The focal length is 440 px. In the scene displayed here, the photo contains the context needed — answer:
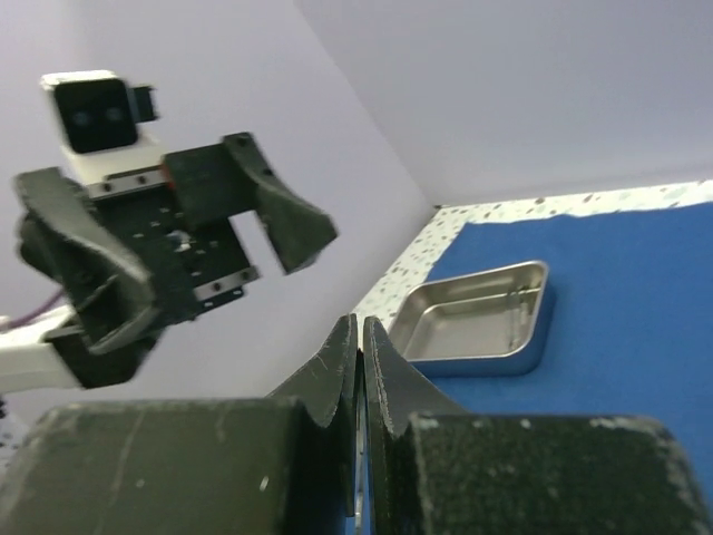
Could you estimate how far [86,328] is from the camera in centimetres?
21.4

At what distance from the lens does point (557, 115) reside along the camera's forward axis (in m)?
0.662

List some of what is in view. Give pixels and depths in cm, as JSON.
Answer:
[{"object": "tray", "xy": [479, 359], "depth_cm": 51.4}]

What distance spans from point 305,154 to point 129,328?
744 millimetres

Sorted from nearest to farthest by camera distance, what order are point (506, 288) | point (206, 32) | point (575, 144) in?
1. point (506, 288)
2. point (575, 144)
3. point (206, 32)

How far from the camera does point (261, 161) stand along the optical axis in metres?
0.279

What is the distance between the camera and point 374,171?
3.235 ft

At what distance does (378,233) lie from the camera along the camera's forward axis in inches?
39.37

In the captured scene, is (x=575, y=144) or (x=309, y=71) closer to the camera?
(x=575, y=144)

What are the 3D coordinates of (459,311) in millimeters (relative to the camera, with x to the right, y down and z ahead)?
(145, 57, 676)

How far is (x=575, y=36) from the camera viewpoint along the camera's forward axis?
559 millimetres

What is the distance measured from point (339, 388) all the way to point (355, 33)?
34.39 inches

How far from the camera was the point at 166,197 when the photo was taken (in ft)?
0.905

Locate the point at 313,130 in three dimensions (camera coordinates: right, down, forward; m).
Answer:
(-0.107, -0.296, 0.902)

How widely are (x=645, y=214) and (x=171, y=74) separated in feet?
2.564

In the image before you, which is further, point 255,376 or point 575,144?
point 255,376

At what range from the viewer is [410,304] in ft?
2.310

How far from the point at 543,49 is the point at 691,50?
176 mm
